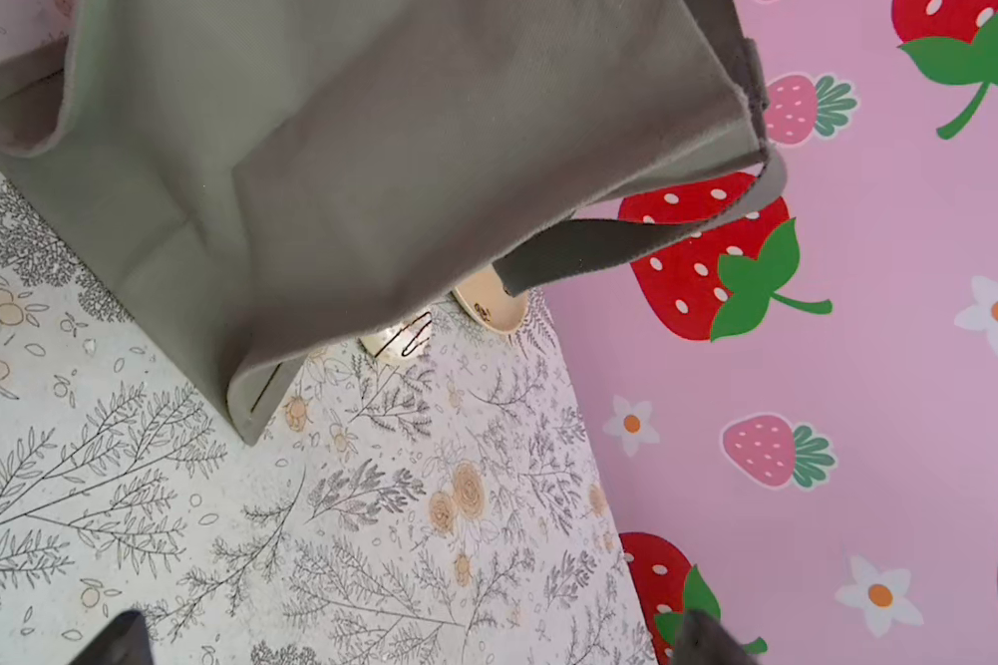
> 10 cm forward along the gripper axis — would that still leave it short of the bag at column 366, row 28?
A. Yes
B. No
A
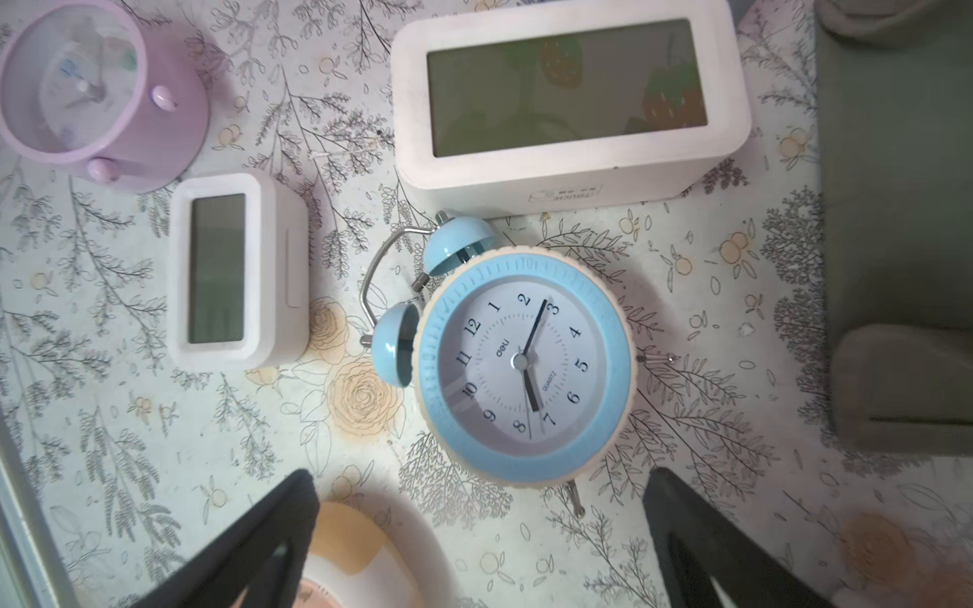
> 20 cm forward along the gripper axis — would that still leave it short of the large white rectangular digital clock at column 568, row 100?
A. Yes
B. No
B
